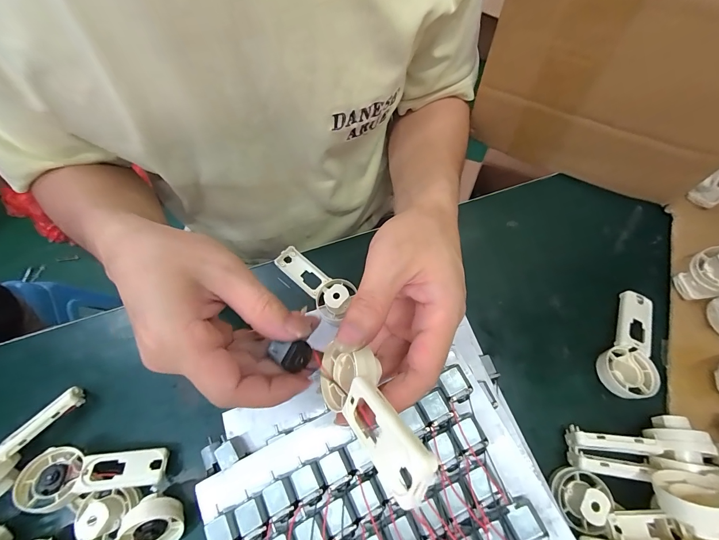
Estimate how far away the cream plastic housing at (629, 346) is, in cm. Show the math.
Opposite edges: (623, 291), (634, 399)
Actual span ≈ 9.1 cm
Span in the image = √((634 - 623)² + (399 - 291)²) = 109 px
Focal length ≈ 330 px
Distance from the camera = focal length · actual span / span in the image = 330 · 9.1 / 109 = 27.6 cm
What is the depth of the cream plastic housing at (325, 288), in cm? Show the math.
Opposite edges: (273, 261), (348, 307)
Actual span ≈ 8.1 cm
Span in the image = √((348 - 273)² + (307 - 261)²) = 88 px
Distance from the camera = focal length · actual span / span in the image = 330 · 8.1 / 88 = 30.4 cm
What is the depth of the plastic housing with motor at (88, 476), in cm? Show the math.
Opposite edges: (10, 491), (168, 450)
Actual span ≈ 12.4 cm
Span in the image = √((168 - 10)² + (491 - 450)²) = 163 px
Distance from the camera = focal length · actual span / span in the image = 330 · 12.4 / 163 = 25.1 cm
